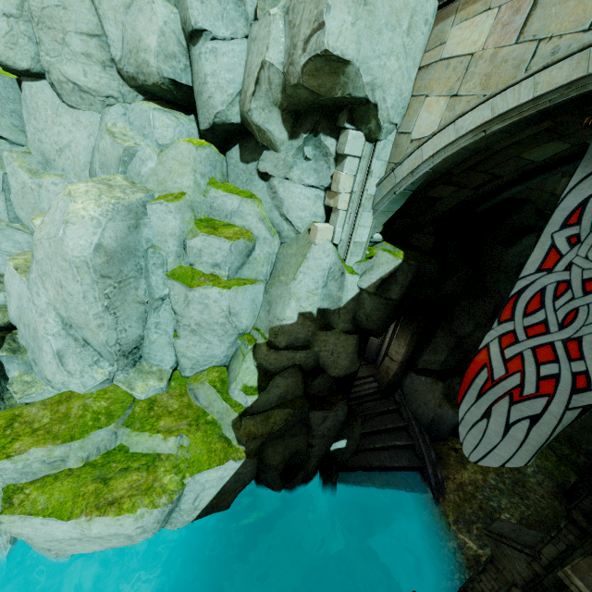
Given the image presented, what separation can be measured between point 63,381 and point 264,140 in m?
7.86

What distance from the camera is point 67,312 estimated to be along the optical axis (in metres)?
7.13

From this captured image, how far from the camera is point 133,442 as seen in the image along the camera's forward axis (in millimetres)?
7582

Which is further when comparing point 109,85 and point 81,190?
point 109,85

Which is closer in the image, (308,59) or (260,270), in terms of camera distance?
(308,59)

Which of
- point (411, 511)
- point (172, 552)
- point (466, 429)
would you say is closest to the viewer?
point (466, 429)

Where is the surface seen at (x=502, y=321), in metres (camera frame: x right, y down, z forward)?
(3.33, 0.41, 4.76)

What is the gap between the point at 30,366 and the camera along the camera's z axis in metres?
7.94

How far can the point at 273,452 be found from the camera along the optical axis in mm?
8531

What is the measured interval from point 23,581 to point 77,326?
6341 millimetres

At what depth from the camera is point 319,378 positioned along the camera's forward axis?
8883 mm

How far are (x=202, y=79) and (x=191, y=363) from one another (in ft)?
25.2

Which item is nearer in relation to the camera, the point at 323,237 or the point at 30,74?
the point at 323,237

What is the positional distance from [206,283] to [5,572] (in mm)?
8602

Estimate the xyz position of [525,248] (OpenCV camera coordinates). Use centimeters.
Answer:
(684, -142, 881)

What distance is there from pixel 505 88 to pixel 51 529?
11.7m

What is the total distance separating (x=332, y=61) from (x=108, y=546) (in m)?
11.1

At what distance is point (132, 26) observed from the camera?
7.19m

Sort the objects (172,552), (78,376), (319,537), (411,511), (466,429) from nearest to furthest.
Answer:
(466,429) < (78,376) < (172,552) < (319,537) < (411,511)

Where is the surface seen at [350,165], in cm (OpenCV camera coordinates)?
(125, -303, 686)

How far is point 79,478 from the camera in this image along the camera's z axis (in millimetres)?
6719

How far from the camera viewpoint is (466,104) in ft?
17.4

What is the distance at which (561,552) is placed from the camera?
573 centimetres
